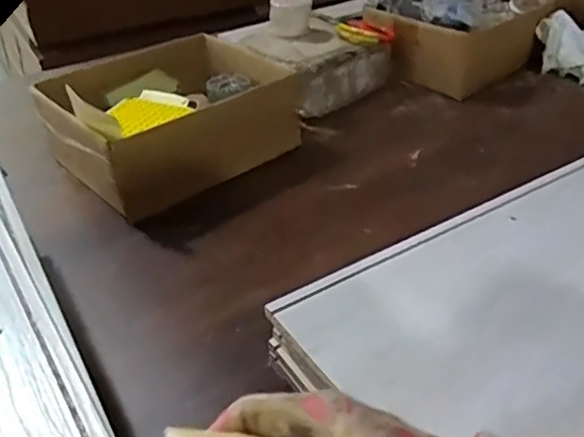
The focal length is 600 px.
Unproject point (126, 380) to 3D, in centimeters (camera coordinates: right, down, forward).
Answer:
(-16.3, 16.0, 59.4)

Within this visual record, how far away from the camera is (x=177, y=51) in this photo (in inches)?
40.06

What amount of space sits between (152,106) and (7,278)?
1.450 ft

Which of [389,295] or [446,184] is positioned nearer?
[389,295]

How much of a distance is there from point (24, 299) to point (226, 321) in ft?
0.730

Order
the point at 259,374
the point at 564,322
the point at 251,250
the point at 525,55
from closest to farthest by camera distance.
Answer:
the point at 564,322
the point at 259,374
the point at 251,250
the point at 525,55

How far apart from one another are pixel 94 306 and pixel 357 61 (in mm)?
614

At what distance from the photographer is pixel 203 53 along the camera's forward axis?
1.011 meters

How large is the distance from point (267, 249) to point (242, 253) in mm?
30

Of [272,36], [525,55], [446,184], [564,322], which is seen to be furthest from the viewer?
[525,55]

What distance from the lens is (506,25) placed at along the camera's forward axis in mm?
1173

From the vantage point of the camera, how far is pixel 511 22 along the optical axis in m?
1.169

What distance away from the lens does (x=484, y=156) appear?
954 millimetres

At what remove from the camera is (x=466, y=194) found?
0.907 meters

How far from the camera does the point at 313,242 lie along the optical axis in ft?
2.469

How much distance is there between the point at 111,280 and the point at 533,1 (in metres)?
0.990

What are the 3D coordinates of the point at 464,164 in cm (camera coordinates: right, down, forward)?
(26.8, -8.4, 93.3)

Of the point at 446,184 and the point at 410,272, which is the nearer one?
the point at 410,272

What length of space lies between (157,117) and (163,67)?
0.678ft

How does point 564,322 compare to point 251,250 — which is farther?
point 251,250

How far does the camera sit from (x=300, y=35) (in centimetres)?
107.3

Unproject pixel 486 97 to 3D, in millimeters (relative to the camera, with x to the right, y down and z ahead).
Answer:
(371, -231, 1146)

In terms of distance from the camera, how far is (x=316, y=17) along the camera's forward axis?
1.111 m
